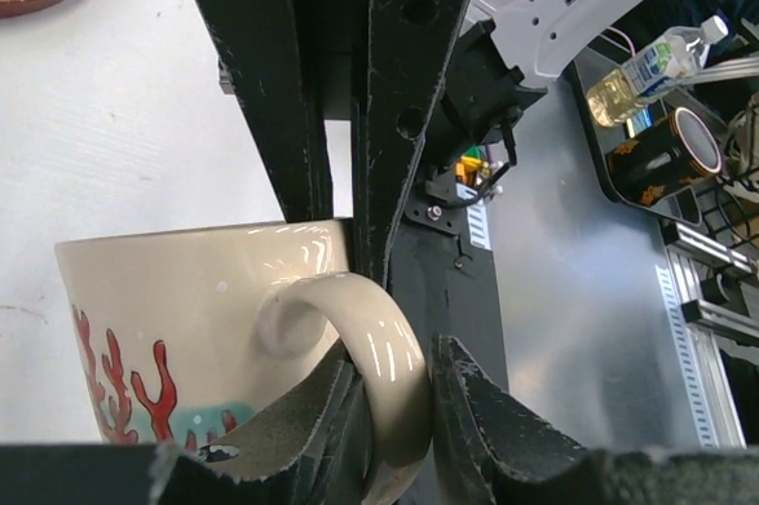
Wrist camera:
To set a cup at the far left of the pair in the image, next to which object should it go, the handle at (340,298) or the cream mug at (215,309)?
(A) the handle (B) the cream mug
(B)
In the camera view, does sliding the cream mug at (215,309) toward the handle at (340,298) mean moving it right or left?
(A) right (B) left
(A)
